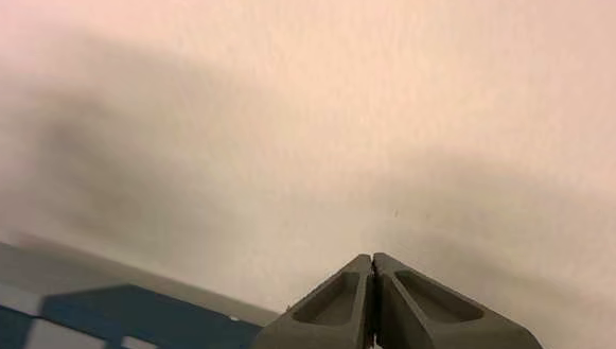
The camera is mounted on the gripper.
### For this image, determine the depth of pixel column 341, row 283. No need to be exact.
11 centimeters

### Distance of pixel column 258, row 170 from the lens? No need to be exact.
29 centimeters

### Which is nearest the camera out of pixel column 610, row 18 and pixel column 355, row 302?
pixel column 355, row 302

### Estimate how far pixel column 610, row 259 lies from pixel column 494, row 210 in the physical scene. No need to be exact.
7 centimeters

### Based on this photo, what's the distance between pixel column 610, row 18 and pixel column 258, row 170? No need to be exact.
24 centimeters

### Pixel column 610, row 259: less than 54 centimeters from camera? Answer yes or no.
yes

### Compute the norm of the vector from pixel column 525, row 303 to pixel column 341, row 283. No need to be exact.
19 centimeters

### Tell me the distance from the viewpoint to pixel column 494, row 210. No need to be exact.
26 centimeters

